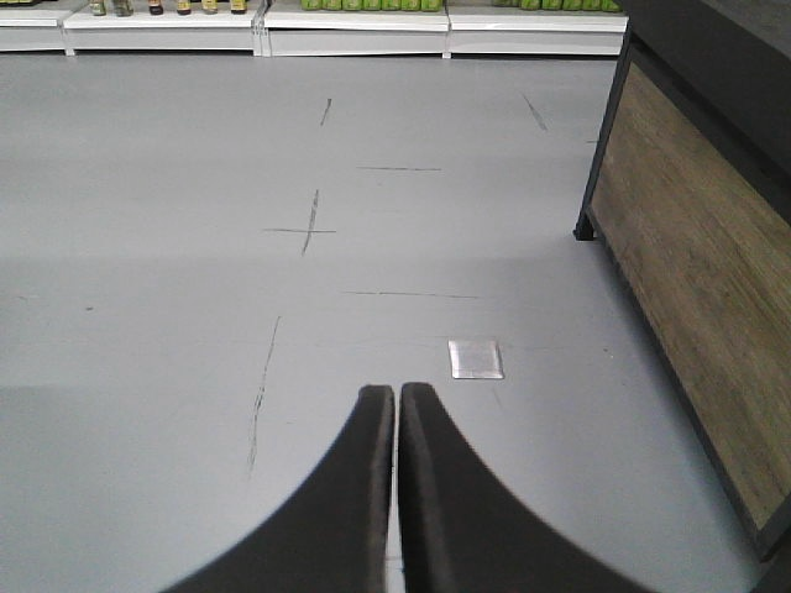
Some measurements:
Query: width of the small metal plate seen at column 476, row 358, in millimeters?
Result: 114 millimeters.
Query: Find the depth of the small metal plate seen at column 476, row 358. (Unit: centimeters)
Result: 141.6 centimeters.
